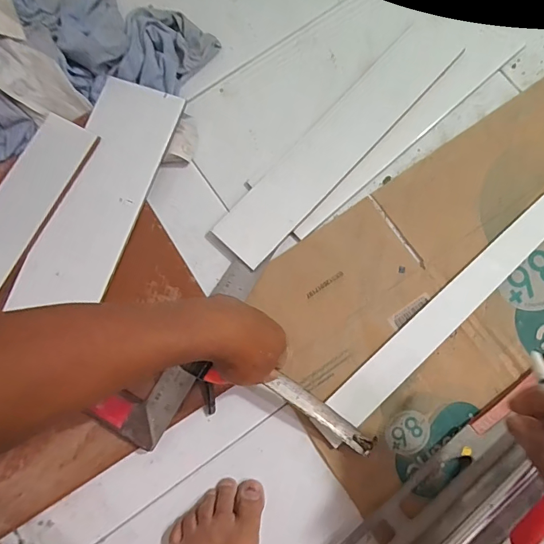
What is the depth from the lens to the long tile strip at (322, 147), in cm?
53.7
